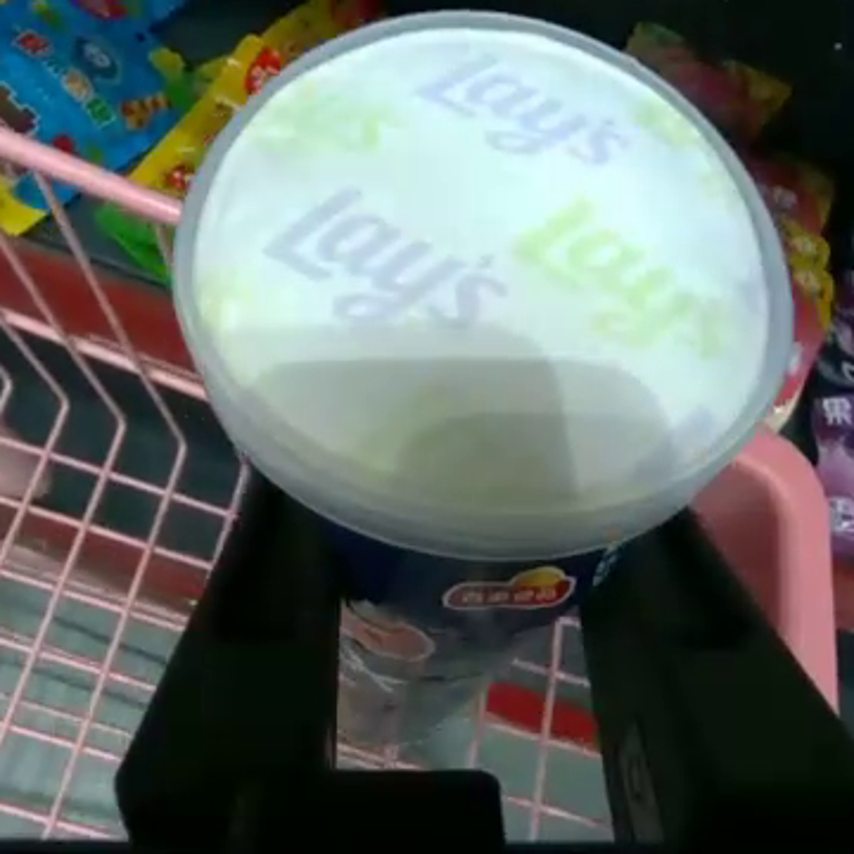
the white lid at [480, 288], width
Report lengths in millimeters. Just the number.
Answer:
61
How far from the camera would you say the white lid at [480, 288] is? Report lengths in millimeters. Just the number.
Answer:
75
